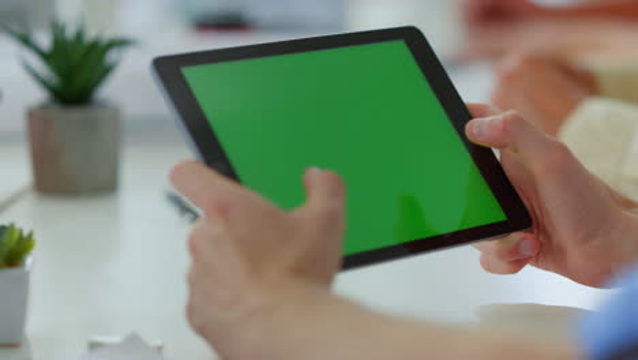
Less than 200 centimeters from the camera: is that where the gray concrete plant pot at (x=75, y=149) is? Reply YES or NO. YES
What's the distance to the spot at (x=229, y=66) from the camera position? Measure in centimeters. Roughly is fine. 100 centimeters
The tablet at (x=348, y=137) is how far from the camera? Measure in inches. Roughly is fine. 40 inches
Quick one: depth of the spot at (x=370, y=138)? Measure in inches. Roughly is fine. 40 inches
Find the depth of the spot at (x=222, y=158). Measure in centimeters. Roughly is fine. 95 centimeters
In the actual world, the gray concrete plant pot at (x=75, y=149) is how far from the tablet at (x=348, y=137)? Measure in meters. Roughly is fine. 0.51 meters
